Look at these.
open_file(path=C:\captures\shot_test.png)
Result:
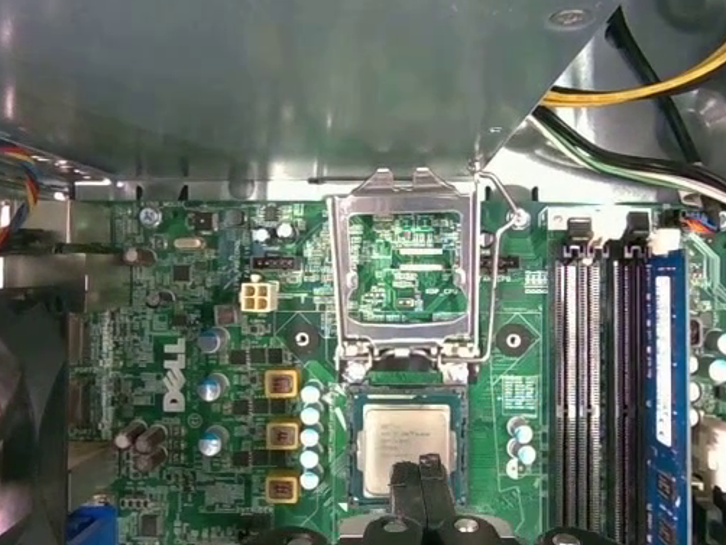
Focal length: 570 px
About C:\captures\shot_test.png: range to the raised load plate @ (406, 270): 20.5 cm
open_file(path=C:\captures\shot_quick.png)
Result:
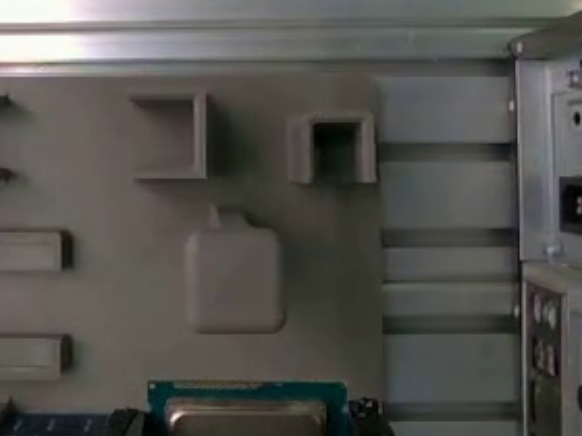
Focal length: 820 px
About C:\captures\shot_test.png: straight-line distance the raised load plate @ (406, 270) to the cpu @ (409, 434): 5.7 cm
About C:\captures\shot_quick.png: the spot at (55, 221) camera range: 37.1 cm
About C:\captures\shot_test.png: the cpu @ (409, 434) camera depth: 19.8 cm
